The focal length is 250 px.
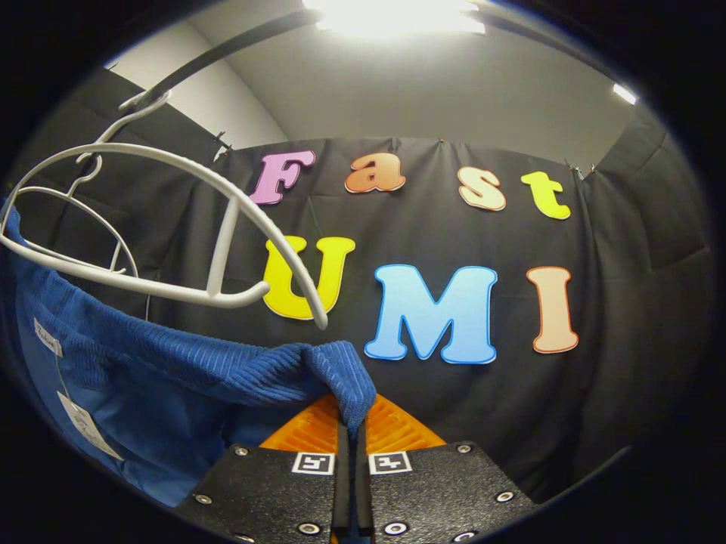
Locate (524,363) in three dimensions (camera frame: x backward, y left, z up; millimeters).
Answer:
(-497, -433, -269)

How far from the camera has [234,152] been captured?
3.327 ft

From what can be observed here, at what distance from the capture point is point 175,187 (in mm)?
817

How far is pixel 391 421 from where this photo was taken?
93mm

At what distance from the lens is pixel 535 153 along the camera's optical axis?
6.086 feet

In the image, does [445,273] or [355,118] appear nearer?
[445,273]

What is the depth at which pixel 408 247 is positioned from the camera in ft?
2.287

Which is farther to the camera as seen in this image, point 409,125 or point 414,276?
point 409,125

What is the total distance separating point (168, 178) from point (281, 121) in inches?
73.96

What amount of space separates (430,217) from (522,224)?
0.317m

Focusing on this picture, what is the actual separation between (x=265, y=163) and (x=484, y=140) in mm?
2241

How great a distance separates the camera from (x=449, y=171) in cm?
78.9

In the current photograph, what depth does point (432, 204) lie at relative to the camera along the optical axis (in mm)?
739

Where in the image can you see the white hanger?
(169,227)

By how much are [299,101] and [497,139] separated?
2044mm

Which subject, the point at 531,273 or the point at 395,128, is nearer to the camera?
the point at 531,273

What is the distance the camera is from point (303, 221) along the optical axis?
808 mm

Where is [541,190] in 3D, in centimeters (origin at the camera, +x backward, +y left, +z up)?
(-69.3, -68.9, 35.6)

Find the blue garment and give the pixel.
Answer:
(184,377)
